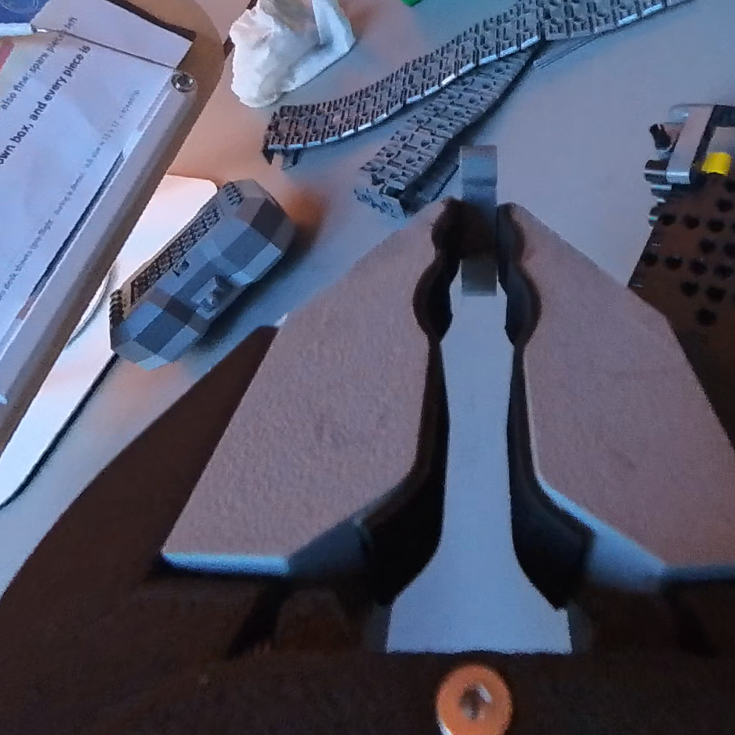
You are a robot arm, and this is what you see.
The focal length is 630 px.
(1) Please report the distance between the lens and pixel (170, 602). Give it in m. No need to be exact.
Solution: 0.07 m
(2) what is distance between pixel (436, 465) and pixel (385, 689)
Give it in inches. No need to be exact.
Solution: 1 in
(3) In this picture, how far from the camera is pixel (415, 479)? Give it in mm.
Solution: 76 mm
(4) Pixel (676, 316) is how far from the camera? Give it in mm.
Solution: 174 mm
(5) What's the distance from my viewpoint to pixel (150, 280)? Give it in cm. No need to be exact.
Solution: 34 cm
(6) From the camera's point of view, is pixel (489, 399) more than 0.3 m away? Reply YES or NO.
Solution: NO
